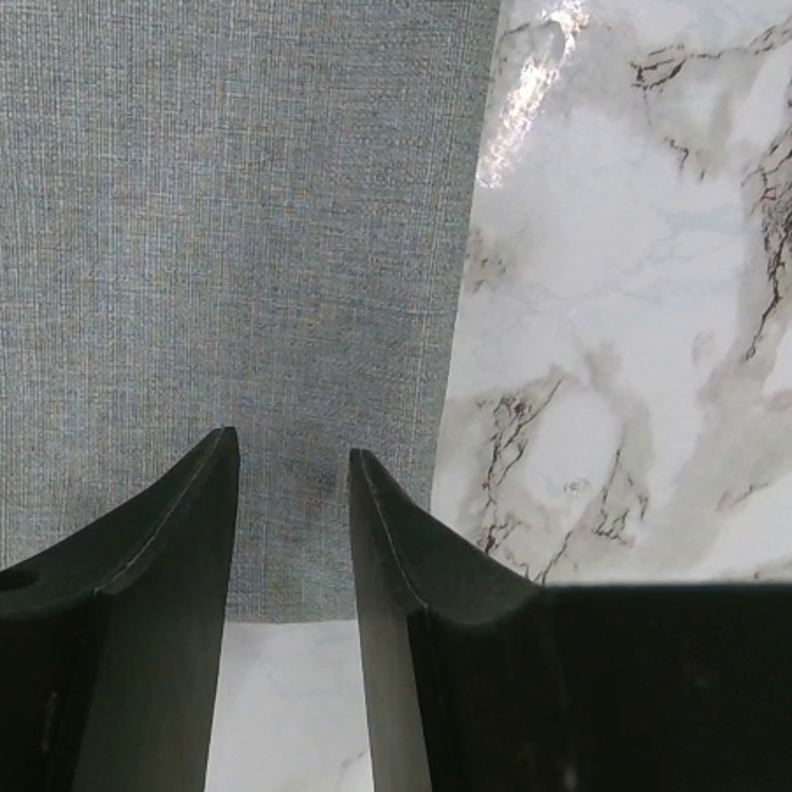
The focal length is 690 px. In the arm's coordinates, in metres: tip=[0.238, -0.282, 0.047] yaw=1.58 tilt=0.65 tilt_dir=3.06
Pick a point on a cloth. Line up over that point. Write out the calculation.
Cloth: pixel (93, 208)
Going straight down, the gripper lands at: (283, 427)
Gap right in the image ≈ -0.045 m
Gap up in the image ≈ 0.054 m
Image right, in the arm's axes = (cos(yaw), sin(yaw)) = (cos(1.58), sin(1.58)) = (-0.009, 1.000)
Image up, in the arm's axes = (-sin(yaw), cos(yaw)) = (-1.000, -0.009)
Move = gap right × image right + gap up × image up = -0.045 × (-0.009, 1.000) + 0.054 × (-1.000, -0.009) = (-0.054, -0.045) m
Target = tip + move = (0.238, -0.282) + (-0.054, -0.045) = (0.184, -0.327) m
Length of the move = √((-0.054)² + (-0.045)²) = 0.070 m
Already lined up (within 0.02 m)? 0.070 ≥ 0.02, so no
